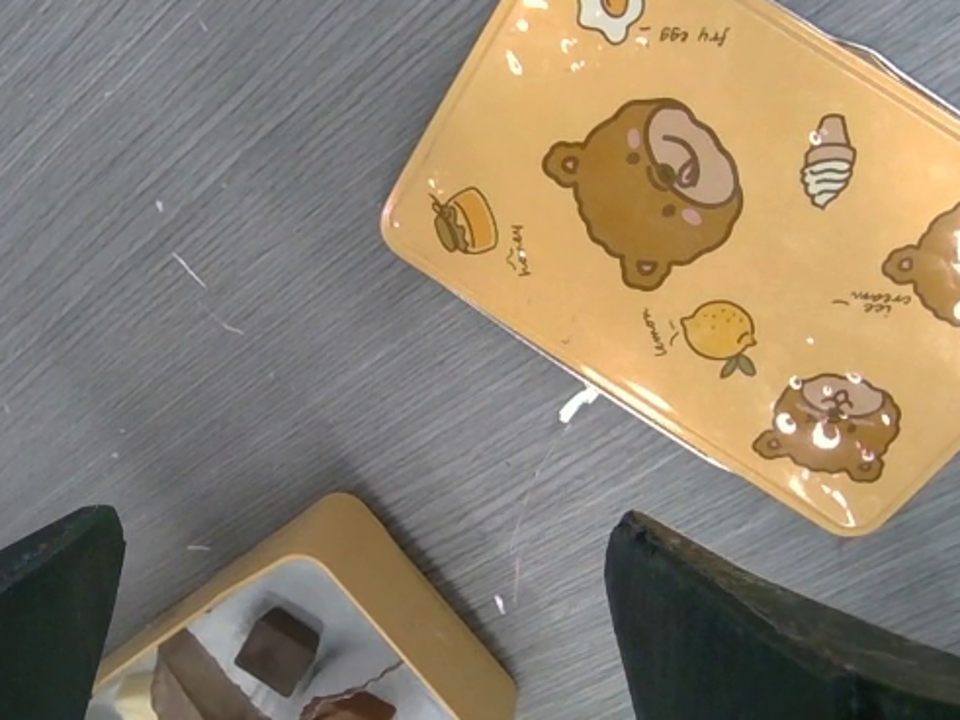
- If I pad the canvas so the bear-print lid ends up centred, which side needs the extra padding, left or right?
- right
- Sorting detections by x ascending, would the box located at <333, 542> come before or after an object sitting exactly at the image centre?
- before
- Scanning this image left to right, as in English, would you reach the bear-print lid before or after the centre?
- after
